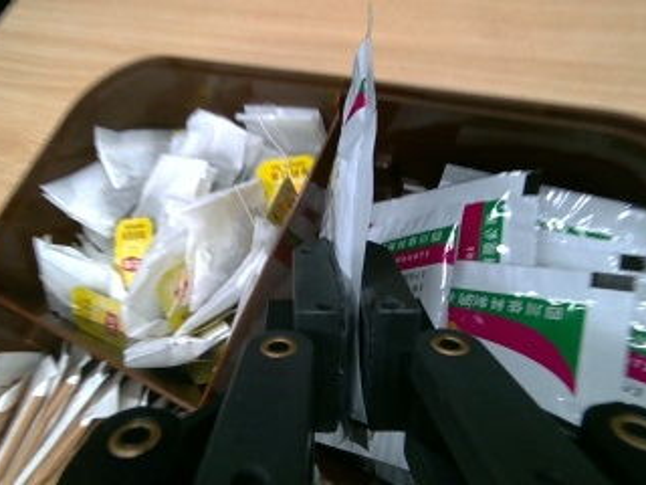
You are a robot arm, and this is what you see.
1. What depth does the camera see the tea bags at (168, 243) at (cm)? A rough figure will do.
16 centimetres
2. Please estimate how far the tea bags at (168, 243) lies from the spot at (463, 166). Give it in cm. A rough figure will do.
12 centimetres
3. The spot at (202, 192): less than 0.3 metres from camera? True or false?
true
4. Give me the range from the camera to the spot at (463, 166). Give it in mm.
176 millimetres
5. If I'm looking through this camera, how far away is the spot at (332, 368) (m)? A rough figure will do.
0.08 metres
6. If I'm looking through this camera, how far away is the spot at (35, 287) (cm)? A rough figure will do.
20 centimetres
